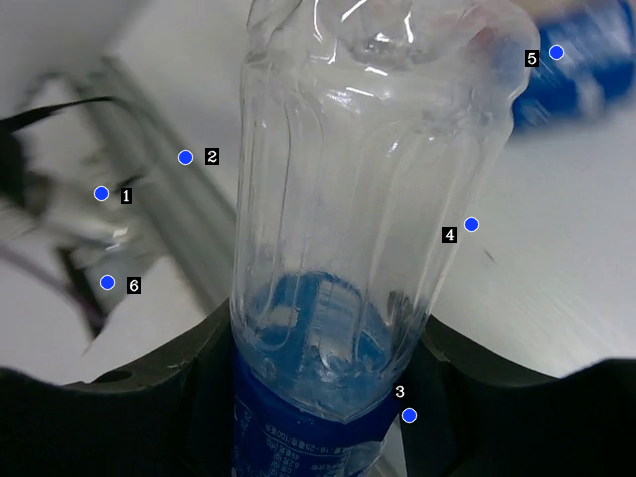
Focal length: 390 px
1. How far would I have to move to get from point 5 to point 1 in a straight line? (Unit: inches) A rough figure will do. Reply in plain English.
Close to 17 inches.
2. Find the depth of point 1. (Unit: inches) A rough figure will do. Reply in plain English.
Roughly 17 inches from the viewpoint.
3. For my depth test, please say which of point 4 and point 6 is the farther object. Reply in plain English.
It's point 6.
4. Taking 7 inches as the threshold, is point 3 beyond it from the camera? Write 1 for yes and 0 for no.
0
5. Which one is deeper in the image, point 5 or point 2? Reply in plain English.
Point 2, by depth.
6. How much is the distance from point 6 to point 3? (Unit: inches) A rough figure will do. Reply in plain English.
They're about 15 inches apart.
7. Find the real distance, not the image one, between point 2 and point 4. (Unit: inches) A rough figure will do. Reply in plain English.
12 inches
